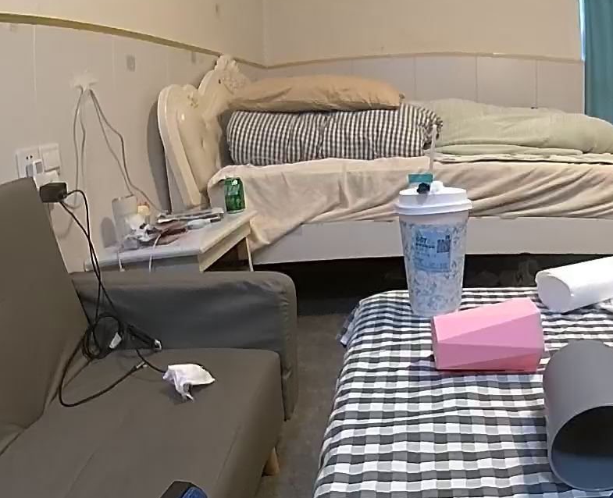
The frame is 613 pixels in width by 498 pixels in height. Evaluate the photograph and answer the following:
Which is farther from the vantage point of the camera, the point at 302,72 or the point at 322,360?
the point at 302,72

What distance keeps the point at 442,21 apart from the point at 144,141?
2.170 metres

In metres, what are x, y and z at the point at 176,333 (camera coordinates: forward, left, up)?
(1.039, 0.295, -0.177)

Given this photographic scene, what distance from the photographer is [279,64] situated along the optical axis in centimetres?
312.7

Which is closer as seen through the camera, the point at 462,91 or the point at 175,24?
the point at 175,24

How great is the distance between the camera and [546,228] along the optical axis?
156.2cm

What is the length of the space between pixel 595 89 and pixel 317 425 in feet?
9.658

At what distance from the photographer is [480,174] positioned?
5.250ft

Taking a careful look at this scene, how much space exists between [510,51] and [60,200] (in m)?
2.835

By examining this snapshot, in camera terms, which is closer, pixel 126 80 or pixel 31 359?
pixel 31 359

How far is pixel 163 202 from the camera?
180.8cm

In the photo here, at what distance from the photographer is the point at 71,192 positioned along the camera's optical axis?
1.191 meters

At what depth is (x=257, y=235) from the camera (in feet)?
5.777

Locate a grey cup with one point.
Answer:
(592, 413)

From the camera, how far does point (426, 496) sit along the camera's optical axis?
26.9cm

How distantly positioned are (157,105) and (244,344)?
3.796 feet

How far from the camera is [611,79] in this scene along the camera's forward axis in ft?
8.898

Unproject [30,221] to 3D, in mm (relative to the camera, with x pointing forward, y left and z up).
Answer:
(955, 622, 93)
